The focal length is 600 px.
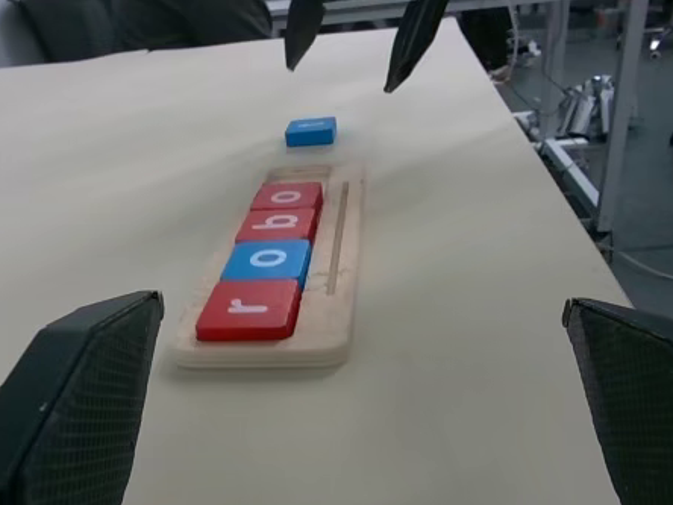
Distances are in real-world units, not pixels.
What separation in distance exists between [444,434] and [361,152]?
0.246 meters

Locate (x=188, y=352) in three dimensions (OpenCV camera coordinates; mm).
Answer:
(-51, 35, 205)

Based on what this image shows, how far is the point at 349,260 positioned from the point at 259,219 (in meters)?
0.056

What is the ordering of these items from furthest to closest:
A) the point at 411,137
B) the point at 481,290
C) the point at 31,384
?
1. the point at 411,137
2. the point at 481,290
3. the point at 31,384

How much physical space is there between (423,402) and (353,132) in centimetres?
27.2

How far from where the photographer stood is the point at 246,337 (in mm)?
203

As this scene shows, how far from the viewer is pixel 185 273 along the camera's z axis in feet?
0.878

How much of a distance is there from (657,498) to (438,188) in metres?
0.254

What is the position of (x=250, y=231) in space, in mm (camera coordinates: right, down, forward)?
(-39, -9, 271)

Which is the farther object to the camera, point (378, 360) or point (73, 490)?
point (378, 360)

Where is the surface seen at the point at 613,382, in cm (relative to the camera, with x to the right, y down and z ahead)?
(4.1, 1.9, 8.8)

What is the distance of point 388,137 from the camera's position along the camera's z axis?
0.401 meters

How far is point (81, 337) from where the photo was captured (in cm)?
7.3

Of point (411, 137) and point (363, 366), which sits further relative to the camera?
point (411, 137)

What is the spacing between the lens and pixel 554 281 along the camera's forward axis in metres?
0.232

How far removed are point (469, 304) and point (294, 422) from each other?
0.273 ft

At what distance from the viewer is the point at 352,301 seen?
0.733 ft

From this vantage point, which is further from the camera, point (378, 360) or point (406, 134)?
point (406, 134)

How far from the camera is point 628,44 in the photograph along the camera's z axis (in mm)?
1130

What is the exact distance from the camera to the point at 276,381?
0.635 ft

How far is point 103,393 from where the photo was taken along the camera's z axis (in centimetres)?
7.5

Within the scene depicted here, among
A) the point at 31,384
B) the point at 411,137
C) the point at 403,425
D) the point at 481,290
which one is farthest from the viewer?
the point at 411,137

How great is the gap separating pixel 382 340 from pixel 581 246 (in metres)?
0.104
